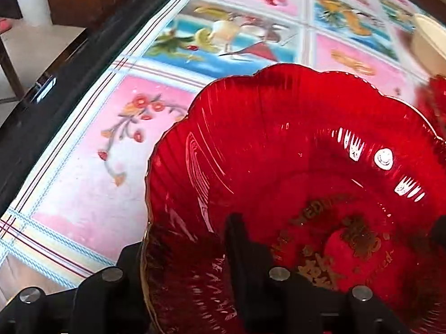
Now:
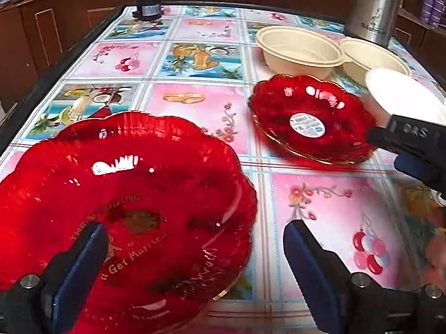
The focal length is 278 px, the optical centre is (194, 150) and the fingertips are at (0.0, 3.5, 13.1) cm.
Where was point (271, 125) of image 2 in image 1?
[443, 132]
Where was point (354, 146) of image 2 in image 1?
out of view
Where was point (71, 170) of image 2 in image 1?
[267, 131]
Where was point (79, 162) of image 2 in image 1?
[280, 124]
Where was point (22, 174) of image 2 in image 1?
[202, 117]
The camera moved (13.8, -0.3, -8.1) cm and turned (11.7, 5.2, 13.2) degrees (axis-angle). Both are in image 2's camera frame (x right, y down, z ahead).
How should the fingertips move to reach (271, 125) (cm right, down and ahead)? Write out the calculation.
Same point in image 1: (443, 132)
Lens distortion: too large to triangulate
Depth ~ 30.3 cm
Right of the camera ~ 8.6 cm
Down from the camera ~ -2.8 cm
Offset = (right, down, depth) - fingertips = (8.6, -2.8, 30.3) - (0.0, 3.5, 13.1) = (8.6, -6.3, 17.2) cm
Would the fingertips close on that exact spot? no
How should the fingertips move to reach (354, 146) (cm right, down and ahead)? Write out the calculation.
Same point in image 1: out of view, so can't triangulate
Depth ~ 28.4 cm
Right of the camera ~ 18.6 cm
Down from the camera ~ -0.4 cm
Offset = (right, down, depth) - fingertips = (18.6, -0.4, 28.4) - (0.0, 3.5, 13.1) = (18.6, -3.9, 15.3) cm
Would the fingertips close on that exact spot? no
